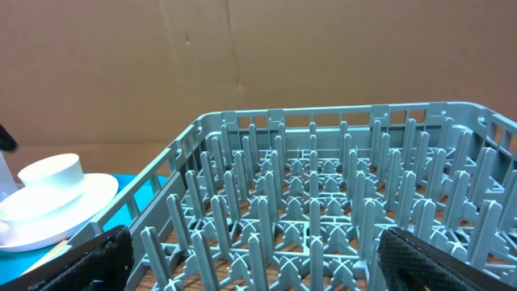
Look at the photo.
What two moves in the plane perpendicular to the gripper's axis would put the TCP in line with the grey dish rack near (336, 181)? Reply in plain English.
The alignment correction needed for the grey dish rack near (336, 181) in the gripper's frame is 5.1 inches right and 6.4 inches down.

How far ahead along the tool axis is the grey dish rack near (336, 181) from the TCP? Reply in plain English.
Counting only the direction the gripper points, the grey dish rack is ahead of the jaw tips by 11.5 inches.

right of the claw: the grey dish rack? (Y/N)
Y.

